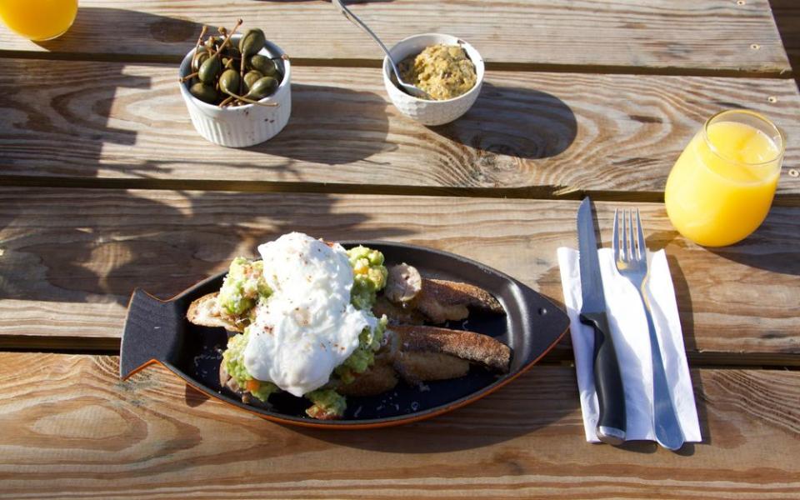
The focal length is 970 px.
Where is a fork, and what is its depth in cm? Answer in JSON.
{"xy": [639, 278], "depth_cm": 81.2}
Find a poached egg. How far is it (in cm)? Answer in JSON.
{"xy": [304, 314], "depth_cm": 70.8}
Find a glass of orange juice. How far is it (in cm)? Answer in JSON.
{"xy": [726, 178], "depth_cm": 80.0}
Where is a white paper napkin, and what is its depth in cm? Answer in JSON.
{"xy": [630, 344], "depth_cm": 78.2}
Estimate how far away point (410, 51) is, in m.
0.93
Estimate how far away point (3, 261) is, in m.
0.82
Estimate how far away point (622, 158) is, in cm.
90.8
